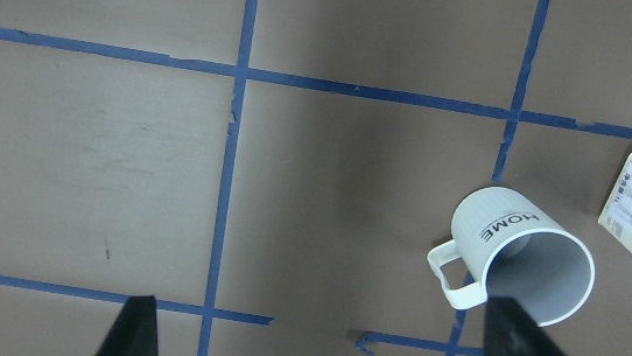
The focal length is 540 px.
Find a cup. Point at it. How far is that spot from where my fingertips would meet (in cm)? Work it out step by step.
Where the fingertips would meet: at (316, 310), depth ~ 16.0 cm
Cup: at (519, 255), depth ~ 48.2 cm
Ahead = object depth - fingertip depth = 48.2 - 16.0 = 32.2 cm
Right of the fingertips ~ 20.6 cm
Down from the fingertips ~ 6.6 cm
Distance = sqrt(ahead**2 + right**2 + down**2) = sqrt(32.2**2 + 20.6**2 + 6.6**2) = 38.8 cm
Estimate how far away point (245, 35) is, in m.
0.47
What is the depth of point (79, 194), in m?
0.51
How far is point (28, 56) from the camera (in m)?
0.48
